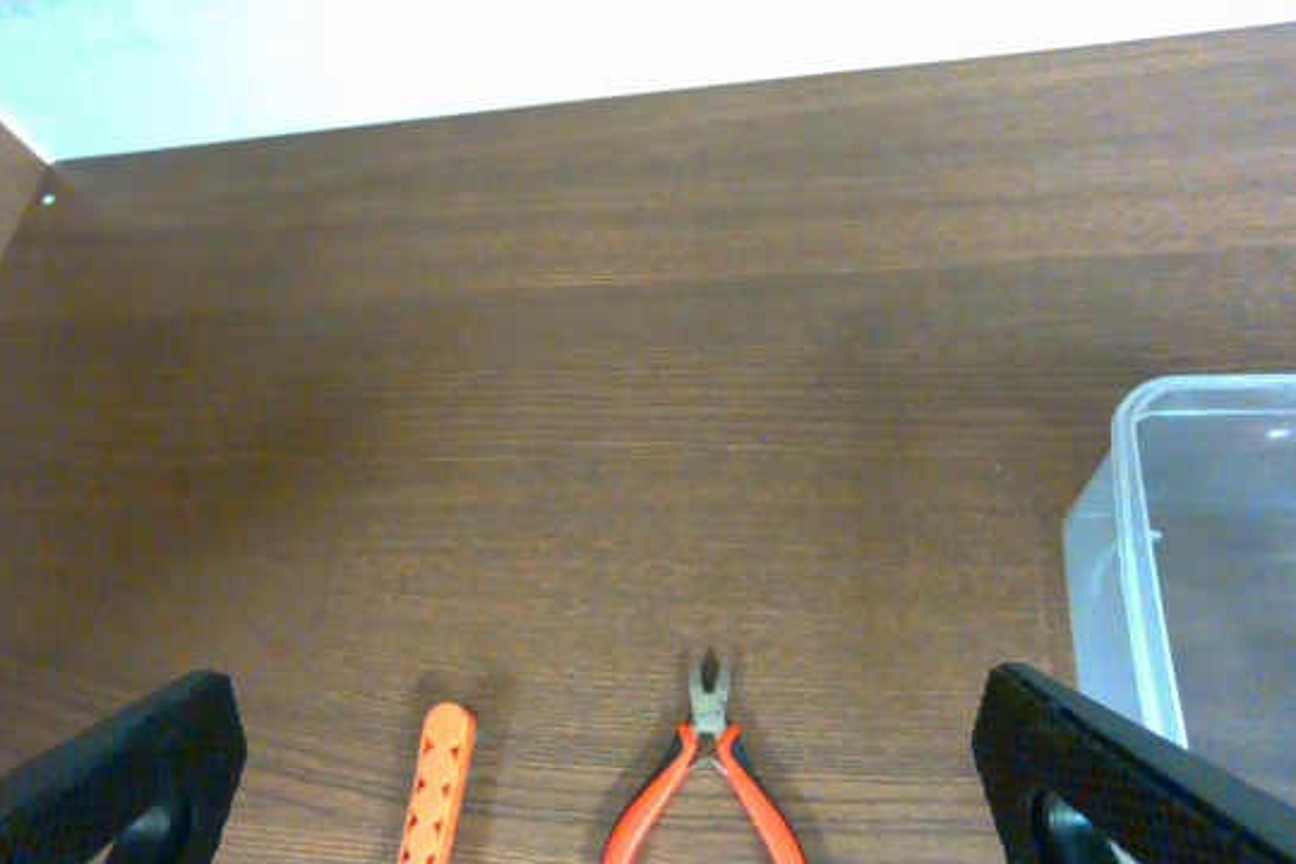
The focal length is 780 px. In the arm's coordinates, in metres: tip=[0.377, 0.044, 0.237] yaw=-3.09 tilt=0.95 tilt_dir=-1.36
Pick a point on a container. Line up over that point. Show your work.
Container: at (1222, 519)
Where the gripper would land: (740, 796)
Offset right in the picture ≈ 0.202 m
Offset up in the picture ≈ 0.103 m
Picture right, in the arm's axes = (cos(yaw), sin(yaw)) = (cos(-3.09), sin(-3.09)) = (-0.999, -0.052)
Picture up, in the arm's axes = (-sin(yaw), cos(yaw)) = (0.052, -0.999)
Move = offset right × picture right + offset up × picture up = 0.202 × (-0.999, -0.052) + 0.103 × (0.052, -0.999) = (-0.196, -0.113) m
New position = tip + move = (0.377, 0.044) + (-0.196, -0.113) = (0.181, -0.069) m
Length of the move = √((-0.196)² + (-0.113)²) = 0.226 m
Already lined up (within 0.02 m)? 0.226 ≥ 0.02, so no
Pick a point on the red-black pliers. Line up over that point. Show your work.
Red-black pliers: at (704, 728)
Where the gripper would land: (740, 796)
Offset right in the picture ≈ -0.014 m
Offset up in the picture ≈ 0.026 m
Picture right, in the arm's axes = (cos(yaw), sin(yaw)) = (cos(-3.09), sin(-3.09)) = (-0.999, -0.052)
Picture up, in the arm's axes = (-sin(yaw), cos(yaw)) = (0.052, -0.999)
Move = offset right × picture right + offset up × picture up = -0.014 × (-0.999, -0.052) + 0.026 × (0.052, -0.999) = (0.015, -0.025) m
New position = tip + move = (0.377, 0.044) + (0.015, -0.025) = (0.392, 0.019) m
Length of the move = √(0.015² + (-0.025)²) = 0.029 m
Already lined up (within 0.02 m)? 0.029 ≥ 0.02, so no
